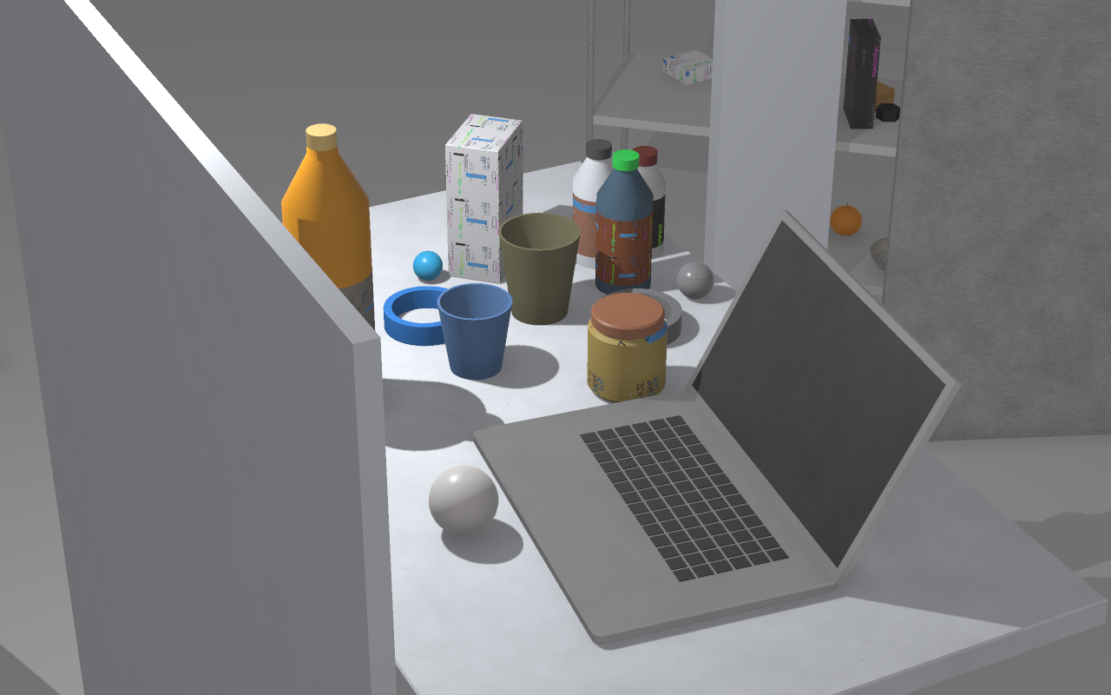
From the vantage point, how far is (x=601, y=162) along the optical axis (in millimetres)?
2415

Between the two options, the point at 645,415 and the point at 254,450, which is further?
the point at 645,415

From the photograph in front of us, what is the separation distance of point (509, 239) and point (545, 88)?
236.6cm

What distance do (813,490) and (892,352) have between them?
155 mm

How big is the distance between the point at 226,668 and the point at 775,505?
54.9cm

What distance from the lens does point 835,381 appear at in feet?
6.552

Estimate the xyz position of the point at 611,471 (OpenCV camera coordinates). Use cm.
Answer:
(5.6, 12.3, 207.6)

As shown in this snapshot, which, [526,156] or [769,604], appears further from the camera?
[526,156]

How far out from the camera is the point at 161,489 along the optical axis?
79.96 inches

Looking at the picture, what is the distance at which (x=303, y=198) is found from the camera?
206.5 cm

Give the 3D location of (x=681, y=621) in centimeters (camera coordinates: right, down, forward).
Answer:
(11.4, 24.7, 187.9)

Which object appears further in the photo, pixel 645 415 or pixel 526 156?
pixel 526 156

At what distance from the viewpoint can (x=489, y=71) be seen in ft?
15.607

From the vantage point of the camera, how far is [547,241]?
2.376 metres

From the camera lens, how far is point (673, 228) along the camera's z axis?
405.1 cm

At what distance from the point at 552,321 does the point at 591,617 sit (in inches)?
21.68

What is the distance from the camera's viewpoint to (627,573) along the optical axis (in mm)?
1931

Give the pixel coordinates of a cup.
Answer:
(539, 265)
